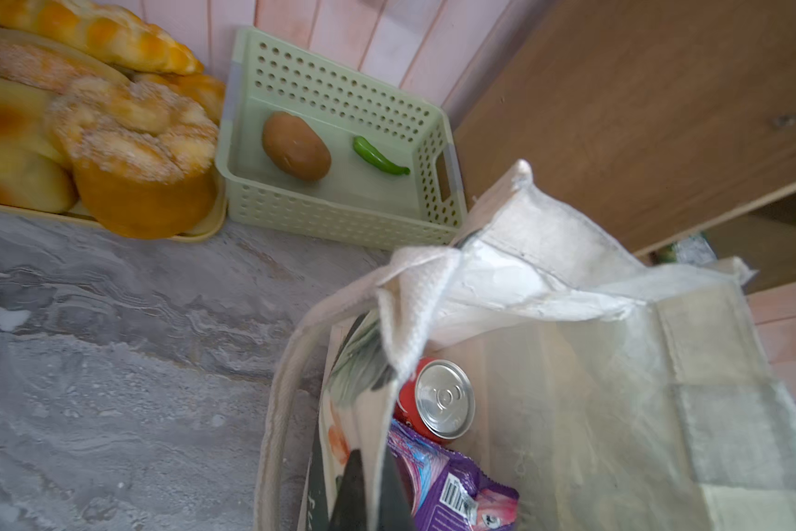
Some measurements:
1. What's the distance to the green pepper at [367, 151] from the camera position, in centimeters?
45.7 cm
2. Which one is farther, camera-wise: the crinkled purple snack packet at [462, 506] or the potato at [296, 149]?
The potato
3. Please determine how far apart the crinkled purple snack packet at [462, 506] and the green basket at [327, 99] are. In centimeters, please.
46.4 cm
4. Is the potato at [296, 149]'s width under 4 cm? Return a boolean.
False
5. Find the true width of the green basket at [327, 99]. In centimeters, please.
29.6 cm
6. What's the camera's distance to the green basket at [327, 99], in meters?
0.439 m
